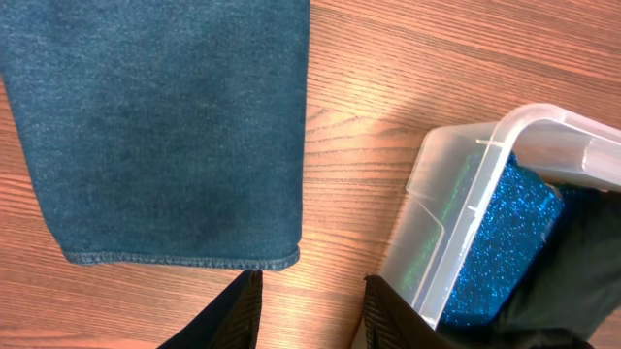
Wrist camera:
In this image, is the blue cloth at column 156, row 85 less than 10 centimeters from the tips of the fingers?
Nope.
Need the left-right offset of the sparkly cloth at column 525, row 207 wrt the fingertips.
I'd say 19.2 centimeters to the right.
Along the line the hand is pointing, how far ahead of the fingertips does the sparkly cloth at column 525, row 207 lie?
Roughly 16.9 centimeters.
